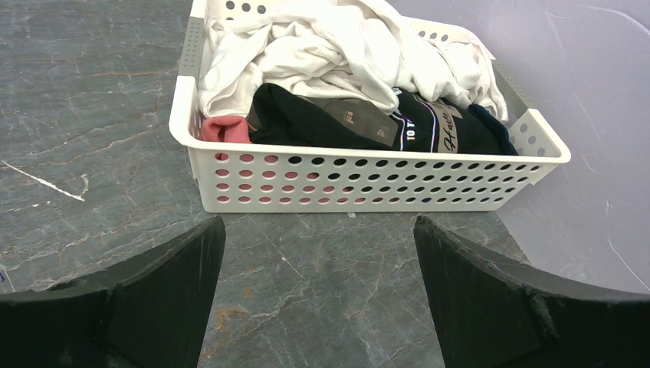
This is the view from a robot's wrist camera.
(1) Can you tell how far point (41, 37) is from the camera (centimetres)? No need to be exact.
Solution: approximately 34 cm
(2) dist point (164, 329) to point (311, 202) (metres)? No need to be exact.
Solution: approximately 0.17 m
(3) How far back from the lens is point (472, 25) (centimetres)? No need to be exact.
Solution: approximately 37 cm
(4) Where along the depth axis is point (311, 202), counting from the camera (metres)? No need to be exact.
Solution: approximately 0.25 m
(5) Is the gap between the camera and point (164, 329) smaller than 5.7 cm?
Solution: no
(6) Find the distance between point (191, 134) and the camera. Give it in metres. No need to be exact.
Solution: approximately 0.20 m
